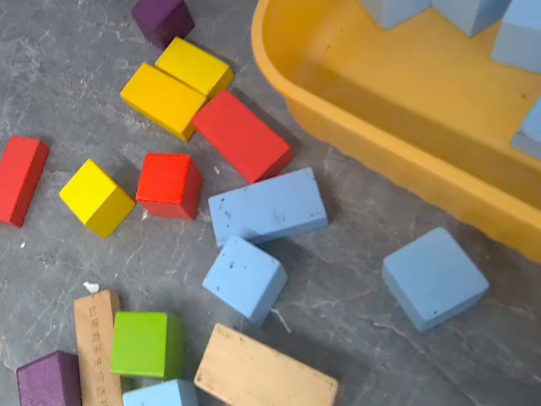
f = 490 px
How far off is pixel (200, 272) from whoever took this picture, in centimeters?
about 28.9 cm

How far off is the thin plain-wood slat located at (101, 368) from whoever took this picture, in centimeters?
about 26.3 cm

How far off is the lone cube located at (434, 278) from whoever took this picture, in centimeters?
about 24.3 cm

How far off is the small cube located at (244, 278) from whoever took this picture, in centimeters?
about 25.3 cm

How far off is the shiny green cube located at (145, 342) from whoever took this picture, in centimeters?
about 24.9 cm

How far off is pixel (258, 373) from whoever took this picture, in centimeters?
about 23.8 cm

